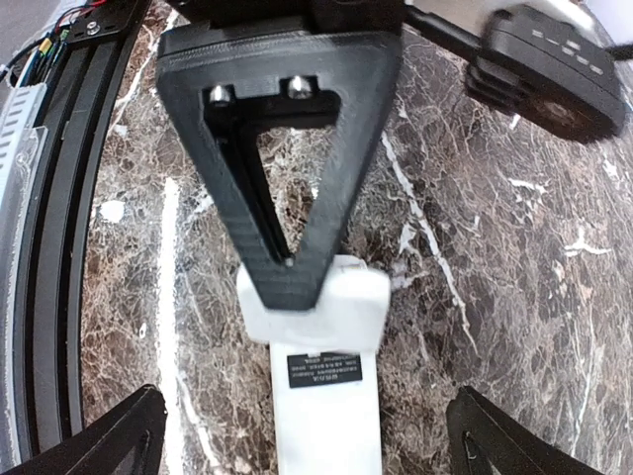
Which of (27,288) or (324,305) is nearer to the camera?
(324,305)

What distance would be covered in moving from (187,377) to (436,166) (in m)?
0.21

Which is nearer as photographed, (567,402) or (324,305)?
(324,305)

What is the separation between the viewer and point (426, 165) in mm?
221

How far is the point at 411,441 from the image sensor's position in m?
0.17

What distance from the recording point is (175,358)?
0.17m

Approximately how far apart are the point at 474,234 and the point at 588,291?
122mm

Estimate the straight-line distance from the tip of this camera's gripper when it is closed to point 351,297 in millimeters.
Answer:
37

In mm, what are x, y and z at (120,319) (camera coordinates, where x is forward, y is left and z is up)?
(174, 109, -47)

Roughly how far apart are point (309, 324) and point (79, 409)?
0.16m

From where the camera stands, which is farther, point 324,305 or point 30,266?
point 30,266

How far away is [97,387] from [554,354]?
300 mm

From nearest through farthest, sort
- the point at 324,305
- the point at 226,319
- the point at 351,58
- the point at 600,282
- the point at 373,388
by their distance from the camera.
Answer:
the point at 351,58
the point at 324,305
the point at 373,388
the point at 226,319
the point at 600,282

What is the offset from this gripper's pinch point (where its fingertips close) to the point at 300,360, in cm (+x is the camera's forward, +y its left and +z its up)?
(6.6, 0.4, -0.8)

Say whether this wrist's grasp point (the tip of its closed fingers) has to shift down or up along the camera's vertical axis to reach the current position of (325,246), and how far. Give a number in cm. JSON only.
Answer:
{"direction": "up", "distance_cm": 5.0}

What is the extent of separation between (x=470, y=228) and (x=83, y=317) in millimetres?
254

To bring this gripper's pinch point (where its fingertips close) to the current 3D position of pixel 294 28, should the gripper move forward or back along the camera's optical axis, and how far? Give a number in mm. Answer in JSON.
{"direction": "back", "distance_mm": 24}

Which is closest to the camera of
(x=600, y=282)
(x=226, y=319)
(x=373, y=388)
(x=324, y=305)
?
(x=324, y=305)

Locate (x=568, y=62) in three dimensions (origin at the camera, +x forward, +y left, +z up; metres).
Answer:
(0.064, -0.071, 0.048)

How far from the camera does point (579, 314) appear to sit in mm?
197

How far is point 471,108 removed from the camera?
243 mm

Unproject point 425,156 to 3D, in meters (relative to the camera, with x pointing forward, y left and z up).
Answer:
(0.223, -0.083, 0.057)

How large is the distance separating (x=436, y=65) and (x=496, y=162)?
0.10 m

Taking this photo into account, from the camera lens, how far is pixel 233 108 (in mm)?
93

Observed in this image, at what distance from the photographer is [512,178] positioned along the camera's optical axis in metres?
0.23

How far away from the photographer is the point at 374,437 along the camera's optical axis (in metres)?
0.15

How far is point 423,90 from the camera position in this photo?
0.24 metres
